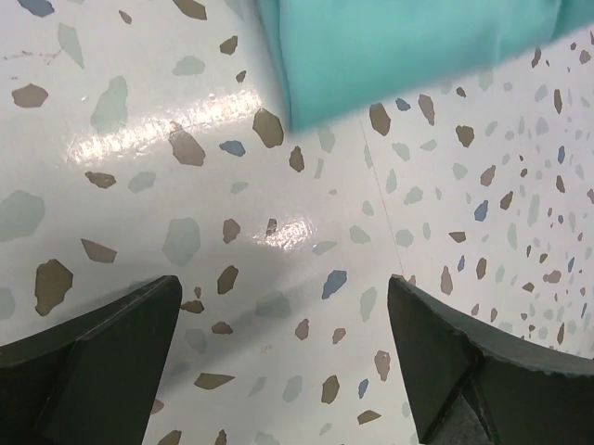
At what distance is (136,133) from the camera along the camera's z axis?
0.472 feet

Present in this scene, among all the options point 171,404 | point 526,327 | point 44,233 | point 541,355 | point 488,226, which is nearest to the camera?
point 541,355

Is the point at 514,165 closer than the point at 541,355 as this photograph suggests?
No

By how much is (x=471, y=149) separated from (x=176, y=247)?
205mm

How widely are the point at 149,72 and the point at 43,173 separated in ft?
0.183

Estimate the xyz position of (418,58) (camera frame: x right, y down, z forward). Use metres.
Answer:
(0.060, -0.087, 0.188)

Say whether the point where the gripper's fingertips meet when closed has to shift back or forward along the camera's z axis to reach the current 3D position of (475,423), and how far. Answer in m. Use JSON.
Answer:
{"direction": "back", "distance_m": 0.072}

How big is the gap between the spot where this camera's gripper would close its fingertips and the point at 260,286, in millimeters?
31

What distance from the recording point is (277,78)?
0.173 meters

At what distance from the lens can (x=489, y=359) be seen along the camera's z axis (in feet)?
0.233

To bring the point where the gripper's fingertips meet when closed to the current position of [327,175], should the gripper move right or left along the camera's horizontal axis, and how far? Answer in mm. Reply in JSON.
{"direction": "right", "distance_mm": 21}

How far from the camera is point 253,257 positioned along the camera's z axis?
173 mm

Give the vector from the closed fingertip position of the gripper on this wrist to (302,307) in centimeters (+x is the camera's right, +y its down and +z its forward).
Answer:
(0.8, 1.8, 4.0)

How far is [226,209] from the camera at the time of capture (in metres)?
0.165

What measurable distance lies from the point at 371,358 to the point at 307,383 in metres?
0.045

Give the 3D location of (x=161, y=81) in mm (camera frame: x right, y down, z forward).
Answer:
(-58, -59, 147)

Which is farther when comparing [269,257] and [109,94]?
[269,257]

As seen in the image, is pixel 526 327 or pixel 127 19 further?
pixel 526 327

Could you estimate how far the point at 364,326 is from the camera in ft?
0.692

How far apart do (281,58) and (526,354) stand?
0.151 metres

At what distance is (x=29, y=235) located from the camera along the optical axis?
0.128 m

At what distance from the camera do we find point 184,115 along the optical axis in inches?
6.00

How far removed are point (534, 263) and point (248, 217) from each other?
0.849 feet

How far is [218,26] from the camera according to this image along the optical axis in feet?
0.516

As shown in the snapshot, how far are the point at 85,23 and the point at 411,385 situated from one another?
173 millimetres

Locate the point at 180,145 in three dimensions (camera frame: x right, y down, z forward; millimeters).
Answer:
(-52, -34, 153)

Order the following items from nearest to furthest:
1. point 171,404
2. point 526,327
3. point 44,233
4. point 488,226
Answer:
1. point 44,233
2. point 171,404
3. point 488,226
4. point 526,327
